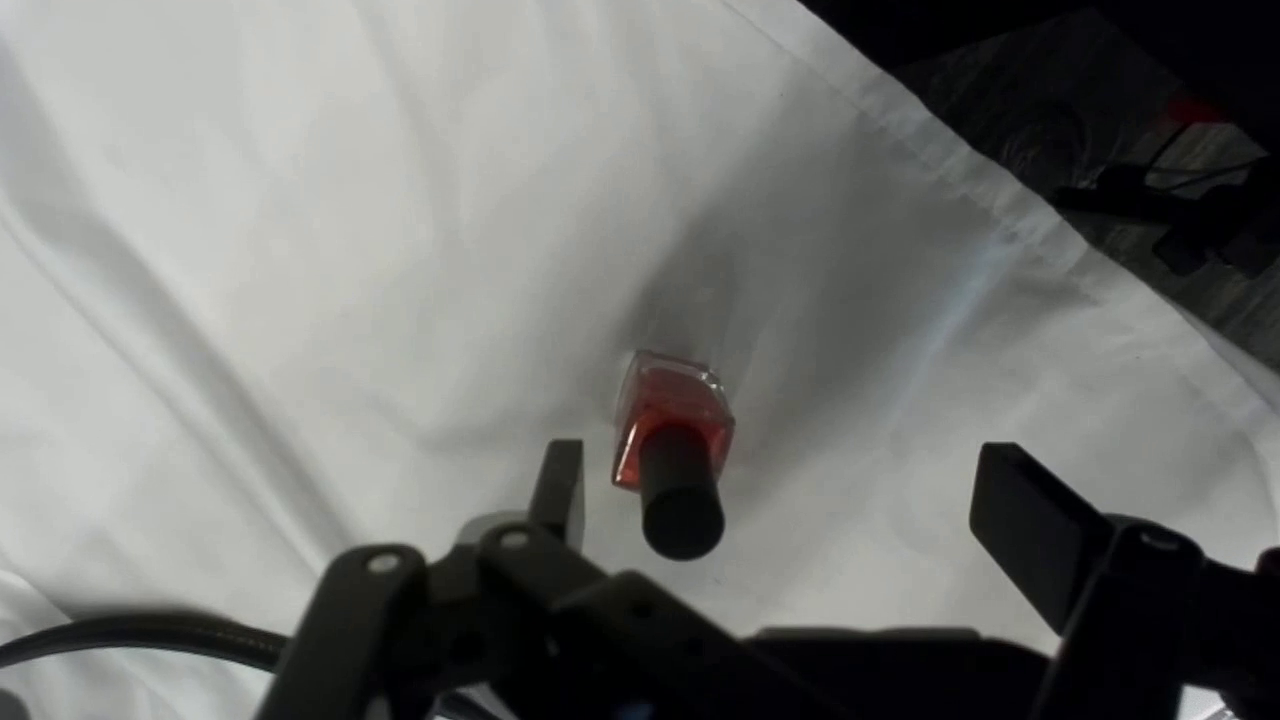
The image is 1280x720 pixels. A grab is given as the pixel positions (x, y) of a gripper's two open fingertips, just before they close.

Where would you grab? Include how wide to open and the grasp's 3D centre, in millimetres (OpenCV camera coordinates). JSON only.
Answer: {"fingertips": [[618, 513], [723, 395]], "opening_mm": 39, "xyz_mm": [6, 22, 174]}

